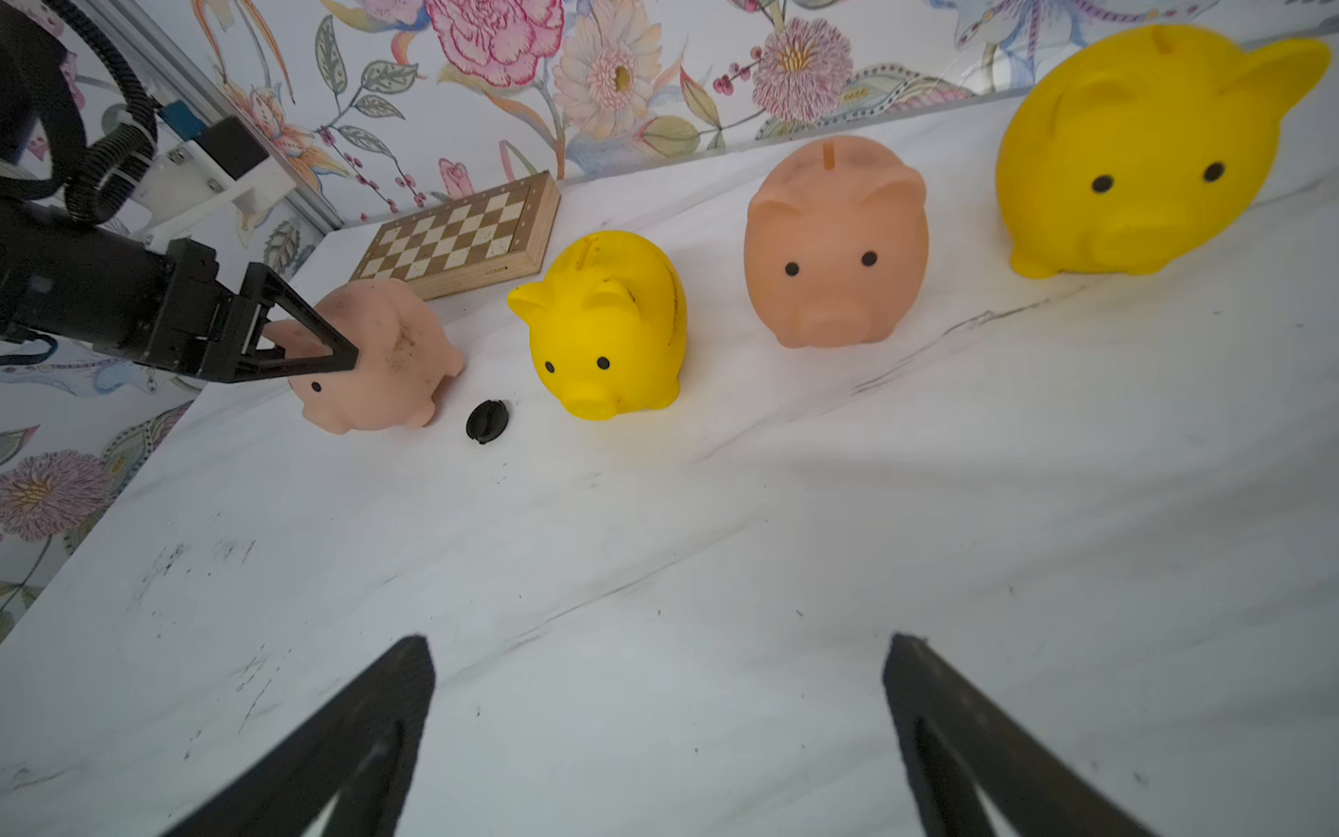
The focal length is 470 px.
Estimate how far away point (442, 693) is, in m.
0.274
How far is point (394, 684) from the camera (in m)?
0.084
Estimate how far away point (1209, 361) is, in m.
0.234
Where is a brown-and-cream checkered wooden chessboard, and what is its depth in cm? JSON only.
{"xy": [471, 242], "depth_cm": 48.6}
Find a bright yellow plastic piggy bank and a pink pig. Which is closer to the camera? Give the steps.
Bright yellow plastic piggy bank: at (607, 309), depth ≈ 25.6 cm
Pink pig: at (839, 231), depth ≈ 23.3 cm
Comparison: 23.3 < 25.6
Closer to the camera: pink pig
